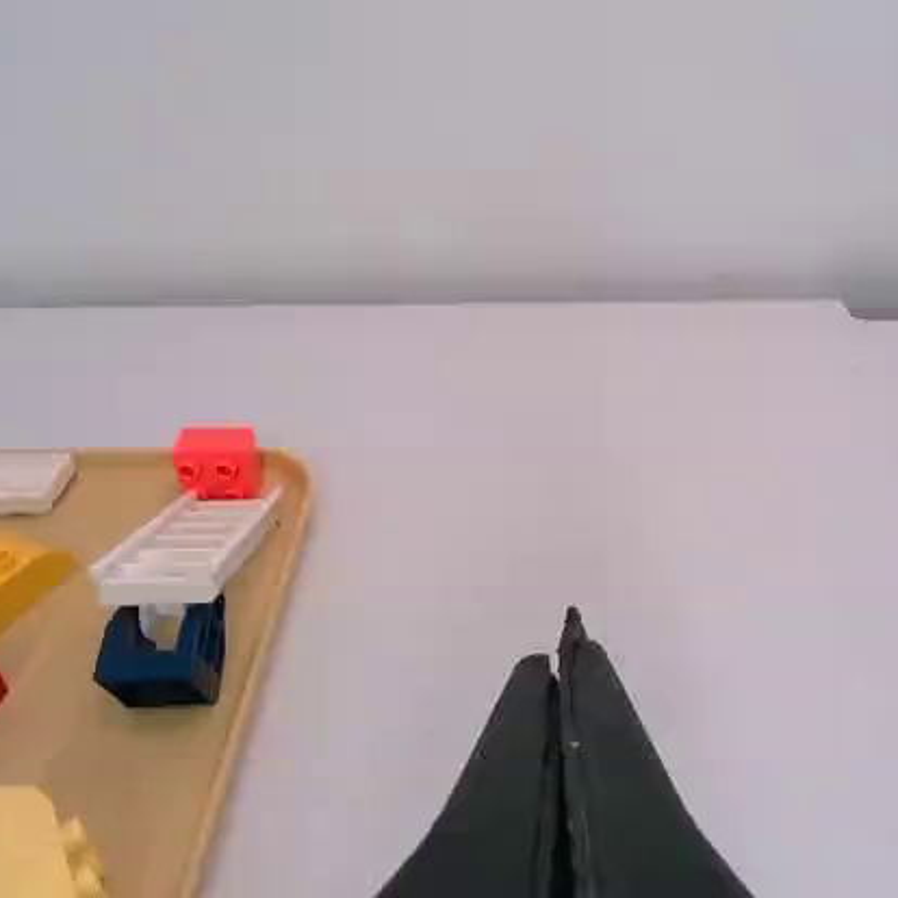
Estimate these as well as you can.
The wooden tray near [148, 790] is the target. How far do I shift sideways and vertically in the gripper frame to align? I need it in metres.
Left by 0.135m, down by 0.168m
